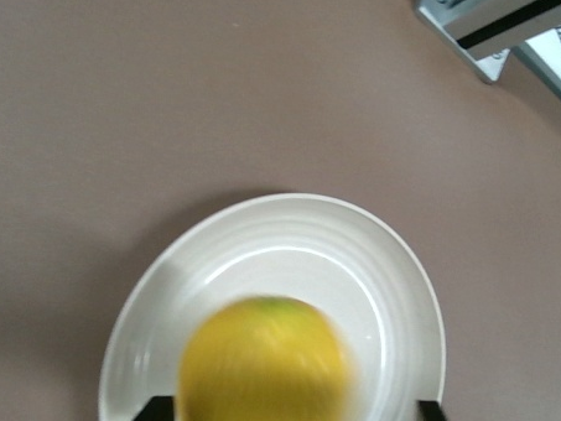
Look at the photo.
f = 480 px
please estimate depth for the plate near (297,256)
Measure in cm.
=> about 27.0 cm
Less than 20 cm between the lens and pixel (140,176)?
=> nope
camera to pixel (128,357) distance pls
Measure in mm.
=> about 228 mm
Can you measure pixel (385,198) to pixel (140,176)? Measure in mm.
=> about 149 mm
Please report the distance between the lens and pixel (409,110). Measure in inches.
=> about 12.5 in
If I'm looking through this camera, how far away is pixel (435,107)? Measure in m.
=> about 0.325 m
